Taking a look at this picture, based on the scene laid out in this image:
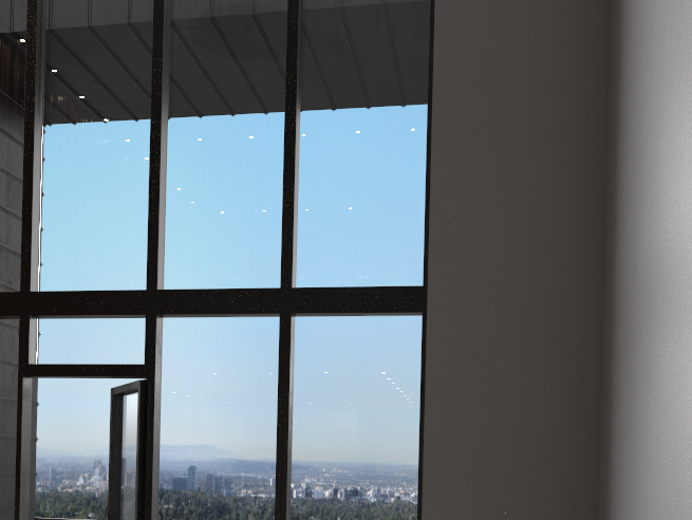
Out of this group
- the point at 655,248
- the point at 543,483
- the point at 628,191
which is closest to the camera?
the point at 655,248

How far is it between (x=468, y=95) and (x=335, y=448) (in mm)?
2153

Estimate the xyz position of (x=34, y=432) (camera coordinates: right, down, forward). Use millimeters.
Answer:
(-3699, 1996, 10638)

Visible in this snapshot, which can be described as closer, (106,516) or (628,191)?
(628,191)

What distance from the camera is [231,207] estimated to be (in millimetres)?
5949

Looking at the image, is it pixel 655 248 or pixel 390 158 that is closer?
pixel 655 248

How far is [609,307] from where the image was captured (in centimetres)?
503

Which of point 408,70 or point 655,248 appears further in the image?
point 408,70

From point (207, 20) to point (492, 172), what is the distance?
211 cm

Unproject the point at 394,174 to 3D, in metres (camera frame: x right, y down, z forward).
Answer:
(0.29, -0.49, 5.85)

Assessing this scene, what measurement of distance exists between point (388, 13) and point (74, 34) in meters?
2.03

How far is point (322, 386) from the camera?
563 cm

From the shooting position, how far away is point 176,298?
576 centimetres

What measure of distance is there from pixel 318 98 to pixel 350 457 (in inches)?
86.7

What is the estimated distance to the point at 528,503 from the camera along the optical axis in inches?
199

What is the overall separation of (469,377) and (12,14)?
386 centimetres

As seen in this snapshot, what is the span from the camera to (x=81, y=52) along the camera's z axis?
20.7 ft

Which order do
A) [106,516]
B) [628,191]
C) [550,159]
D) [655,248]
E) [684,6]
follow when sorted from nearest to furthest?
1. [684,6]
2. [655,248]
3. [628,191]
4. [550,159]
5. [106,516]

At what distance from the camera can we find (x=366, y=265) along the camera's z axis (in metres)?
5.75

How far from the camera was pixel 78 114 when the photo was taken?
6.23 meters

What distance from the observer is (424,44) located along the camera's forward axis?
600cm

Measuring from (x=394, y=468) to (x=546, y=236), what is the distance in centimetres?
157

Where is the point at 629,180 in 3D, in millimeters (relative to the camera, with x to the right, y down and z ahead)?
(1312, -349, 4588)
